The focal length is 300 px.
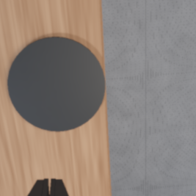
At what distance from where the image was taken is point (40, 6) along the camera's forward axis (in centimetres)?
26.5

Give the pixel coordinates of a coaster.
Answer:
(56, 84)

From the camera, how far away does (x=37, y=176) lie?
1.046ft

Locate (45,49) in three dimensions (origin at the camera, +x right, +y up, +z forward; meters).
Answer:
(-0.048, 0.044, 0.273)

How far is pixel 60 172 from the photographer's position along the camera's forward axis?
1.047 feet

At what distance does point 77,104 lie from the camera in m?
0.292

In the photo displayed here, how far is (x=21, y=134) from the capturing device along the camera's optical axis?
0.302 metres

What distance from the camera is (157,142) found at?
3.365 ft

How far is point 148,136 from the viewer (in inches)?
40.04

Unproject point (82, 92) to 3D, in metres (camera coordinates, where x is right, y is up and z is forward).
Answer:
(-0.015, 0.005, 0.288)

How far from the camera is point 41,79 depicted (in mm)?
281
